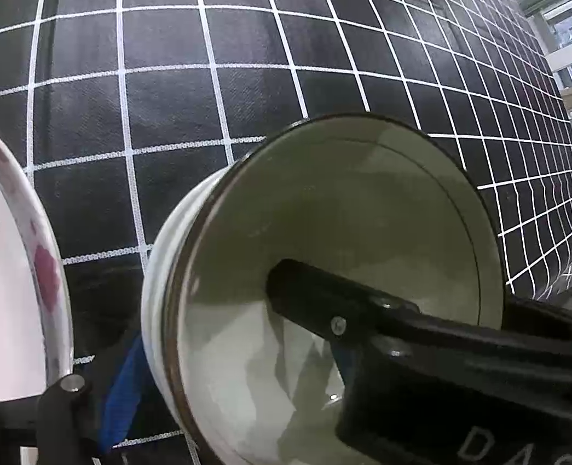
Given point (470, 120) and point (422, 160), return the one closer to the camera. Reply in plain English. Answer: Of point (470, 120) and point (422, 160), the camera is closer to point (422, 160).
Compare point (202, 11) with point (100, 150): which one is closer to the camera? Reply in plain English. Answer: Between point (202, 11) and point (100, 150), the one more in the foreground is point (100, 150).
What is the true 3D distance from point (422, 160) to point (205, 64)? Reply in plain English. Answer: The distance separating point (422, 160) and point (205, 64) is roughly 13.6 cm.
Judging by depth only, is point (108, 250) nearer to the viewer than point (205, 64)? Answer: yes
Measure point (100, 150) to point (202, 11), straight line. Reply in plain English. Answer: A string stretched from point (100, 150) to point (202, 11) would measure 11.6 cm.
